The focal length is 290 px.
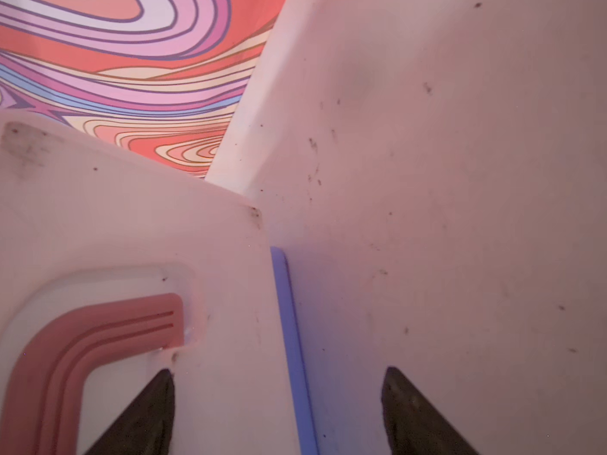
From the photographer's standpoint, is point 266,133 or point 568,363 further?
point 266,133

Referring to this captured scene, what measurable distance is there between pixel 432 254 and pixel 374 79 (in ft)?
0.328

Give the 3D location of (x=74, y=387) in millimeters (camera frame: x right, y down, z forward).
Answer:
(-78, 51, 92)

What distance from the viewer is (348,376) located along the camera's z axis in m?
0.191

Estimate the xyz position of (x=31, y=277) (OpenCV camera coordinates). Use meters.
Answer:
(-0.094, 0.016, 0.090)

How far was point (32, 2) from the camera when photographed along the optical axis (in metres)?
0.275

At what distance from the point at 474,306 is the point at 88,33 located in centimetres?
45.3

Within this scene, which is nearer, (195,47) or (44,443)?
(44,443)

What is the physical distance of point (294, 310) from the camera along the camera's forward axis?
253mm

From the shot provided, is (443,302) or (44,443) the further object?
(443,302)

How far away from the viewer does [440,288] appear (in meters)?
0.138

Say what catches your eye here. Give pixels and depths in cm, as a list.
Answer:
- pink handle (55,365): 9.0 cm

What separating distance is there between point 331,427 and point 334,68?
0.235 meters

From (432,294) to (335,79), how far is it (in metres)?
0.147

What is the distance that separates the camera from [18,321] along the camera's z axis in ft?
0.289

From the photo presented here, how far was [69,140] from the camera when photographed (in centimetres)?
10.2

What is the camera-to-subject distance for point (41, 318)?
9.2cm

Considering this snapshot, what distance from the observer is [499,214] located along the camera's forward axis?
117 millimetres
